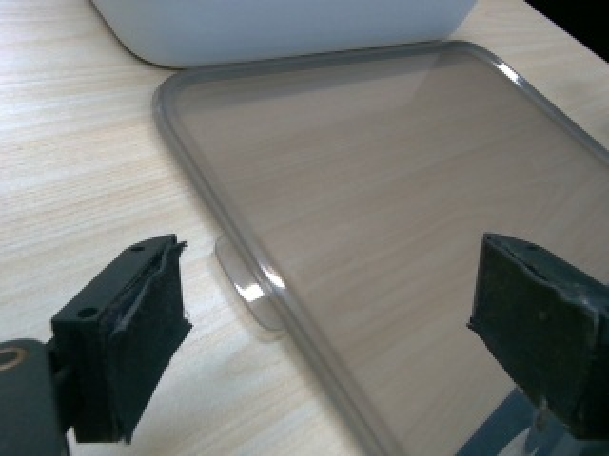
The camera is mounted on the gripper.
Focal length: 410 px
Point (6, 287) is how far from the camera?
13.0 cm.
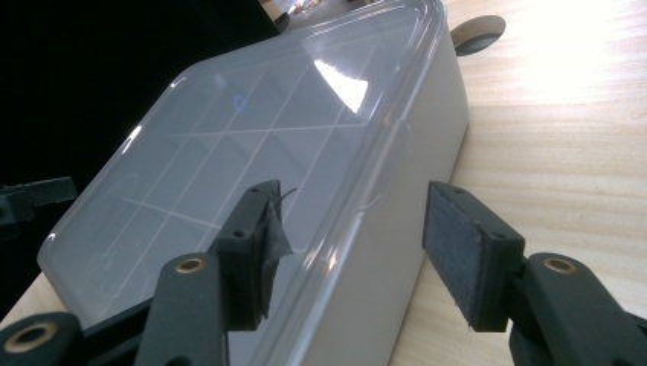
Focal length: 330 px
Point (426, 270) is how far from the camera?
18.6 cm.
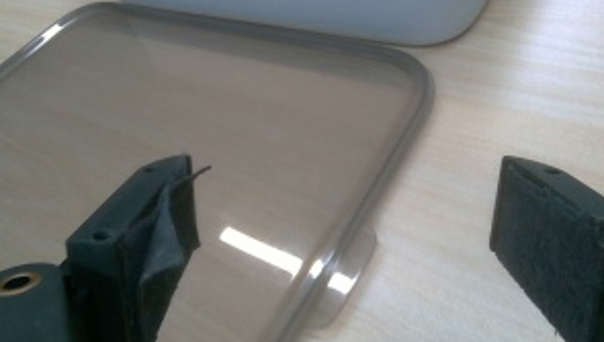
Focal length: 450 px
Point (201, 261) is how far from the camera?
18.8 cm.
